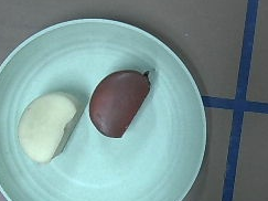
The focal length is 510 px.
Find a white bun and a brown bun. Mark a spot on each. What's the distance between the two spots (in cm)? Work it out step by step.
White bun: at (48, 127), depth ≈ 43.7 cm
Brown bun: at (115, 102), depth ≈ 43.6 cm
Offset across the image ≈ 6.2 cm
Depth offset = 43.7 − 43.6 = 0.1 cm
Distance = √(offset across the image² + depth offset²) = √(6.2² + 0.1²) = 6.2 cm
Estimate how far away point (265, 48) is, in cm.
47.6
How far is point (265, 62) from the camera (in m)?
0.477
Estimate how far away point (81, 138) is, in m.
0.477
